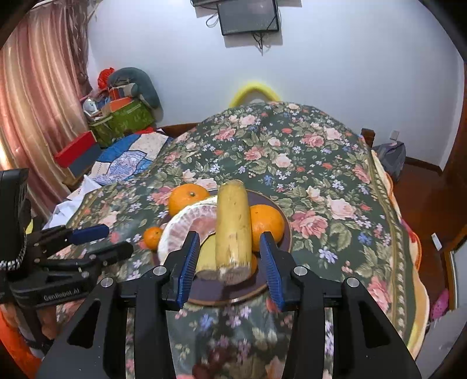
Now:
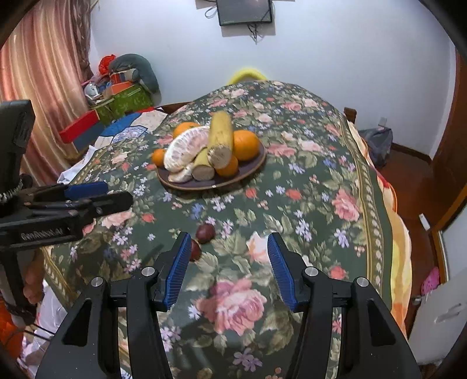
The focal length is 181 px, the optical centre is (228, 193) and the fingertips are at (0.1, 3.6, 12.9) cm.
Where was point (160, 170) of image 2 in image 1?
[156, 256]
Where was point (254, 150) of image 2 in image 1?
[278, 237]
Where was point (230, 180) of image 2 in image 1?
[248, 292]
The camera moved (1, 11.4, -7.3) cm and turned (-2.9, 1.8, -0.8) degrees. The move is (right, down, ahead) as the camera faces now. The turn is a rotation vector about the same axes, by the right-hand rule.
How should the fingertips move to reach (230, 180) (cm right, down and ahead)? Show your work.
In image 1: (248, 292)
Lens distortion: too large to triangulate
Depth: about 25.7 cm
Right of the camera = (x - centre x) * depth / focal length = (230 - 228) * 25.7 / 181 = 0.3 cm
Down from the camera = (y - centre y) * depth / focal length = (180 - 193) * 25.7 / 181 = -1.8 cm
Offset = (right, down, depth) - fingertips = (0.3, -1.8, 25.7) - (0.1, 3.6, 12.9) = (0.2, -5.4, 12.8) cm
Would closing now pinch that exact spot? no
